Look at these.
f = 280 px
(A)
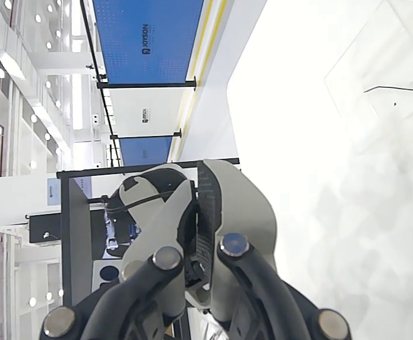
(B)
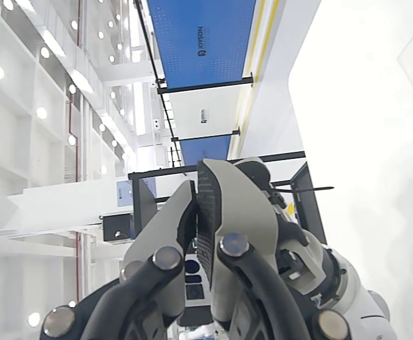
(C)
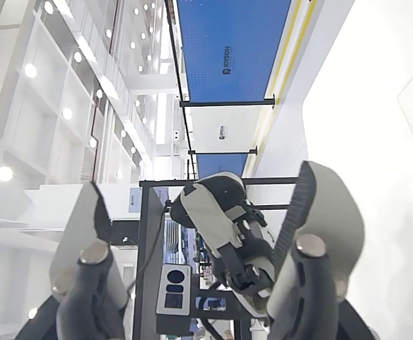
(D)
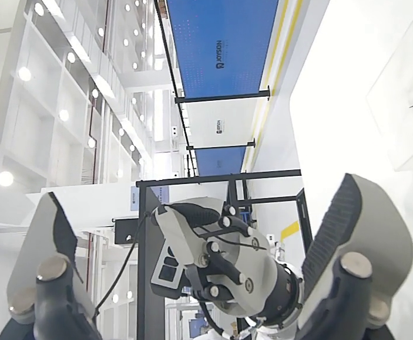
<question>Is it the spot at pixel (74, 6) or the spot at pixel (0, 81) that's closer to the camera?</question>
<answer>spot at pixel (0, 81)</answer>
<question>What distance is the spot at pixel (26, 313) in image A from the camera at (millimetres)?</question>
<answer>3970</answer>
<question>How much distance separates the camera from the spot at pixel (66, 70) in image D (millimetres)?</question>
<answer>4190</answer>
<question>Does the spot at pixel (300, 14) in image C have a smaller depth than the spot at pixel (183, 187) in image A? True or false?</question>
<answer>false</answer>
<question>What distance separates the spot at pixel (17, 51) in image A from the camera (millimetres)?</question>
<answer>3989</answer>
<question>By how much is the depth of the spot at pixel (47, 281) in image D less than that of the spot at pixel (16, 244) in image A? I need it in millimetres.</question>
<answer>3714</answer>
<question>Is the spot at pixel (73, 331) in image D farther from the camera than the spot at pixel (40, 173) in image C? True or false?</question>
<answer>false</answer>
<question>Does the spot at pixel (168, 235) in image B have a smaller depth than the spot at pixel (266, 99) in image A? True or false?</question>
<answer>true</answer>
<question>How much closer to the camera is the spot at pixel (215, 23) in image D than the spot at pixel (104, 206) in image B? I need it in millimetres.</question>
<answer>873</answer>
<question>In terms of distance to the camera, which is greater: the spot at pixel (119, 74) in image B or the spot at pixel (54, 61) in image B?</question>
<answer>spot at pixel (119, 74) in image B</answer>
